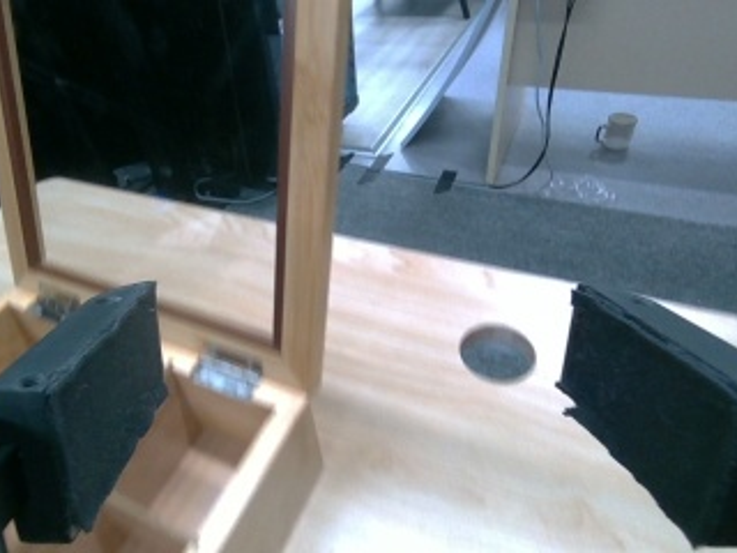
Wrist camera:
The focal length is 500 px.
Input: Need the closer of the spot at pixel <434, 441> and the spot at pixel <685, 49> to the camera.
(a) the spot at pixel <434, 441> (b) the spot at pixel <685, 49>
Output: a
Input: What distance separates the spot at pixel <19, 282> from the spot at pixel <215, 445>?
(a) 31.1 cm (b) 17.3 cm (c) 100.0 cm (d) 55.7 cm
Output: b
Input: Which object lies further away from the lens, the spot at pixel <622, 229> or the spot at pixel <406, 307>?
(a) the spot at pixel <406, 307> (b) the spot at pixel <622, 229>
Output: b
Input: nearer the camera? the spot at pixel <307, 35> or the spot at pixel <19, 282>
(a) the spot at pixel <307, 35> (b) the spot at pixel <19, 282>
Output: a
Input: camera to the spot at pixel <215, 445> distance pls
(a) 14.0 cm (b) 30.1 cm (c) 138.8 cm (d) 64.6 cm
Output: b
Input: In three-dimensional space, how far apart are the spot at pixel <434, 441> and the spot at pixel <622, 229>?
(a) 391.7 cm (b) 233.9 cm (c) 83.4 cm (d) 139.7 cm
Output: d
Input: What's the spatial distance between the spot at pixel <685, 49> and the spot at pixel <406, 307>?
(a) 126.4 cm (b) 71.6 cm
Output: a
